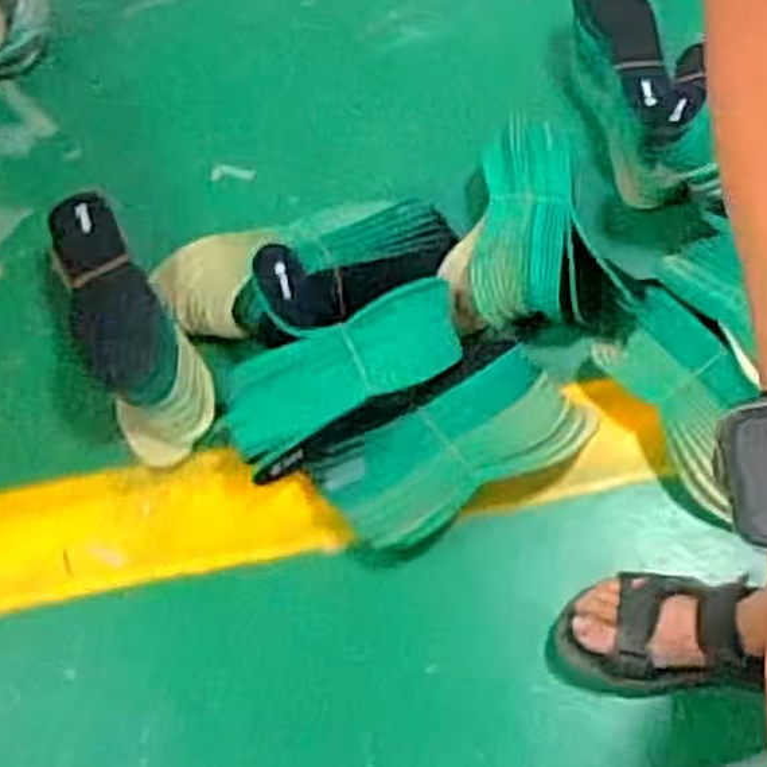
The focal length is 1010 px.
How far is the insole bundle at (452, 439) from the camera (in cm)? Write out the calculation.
Endpoints: (340, 518), (560, 387)
Real span ≈ 26.3 cm
Apparent span = √((560 − 340)² + (518 − 387)²) = 256 px
Distance from the camera = focal length × real span / apparent span = 1010 × 26.3 / 256 = 103.8 cm
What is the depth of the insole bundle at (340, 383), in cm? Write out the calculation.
Endpoints: (224, 429), (449, 308)
Real span ≈ 26.8 cm
Apparent span = √((449 − 224)² + (429 − 308)²) = 255 px
Distance from the camera = focal length × real span / apparent span = 1010 × 26.8 / 255 = 106.1 cm
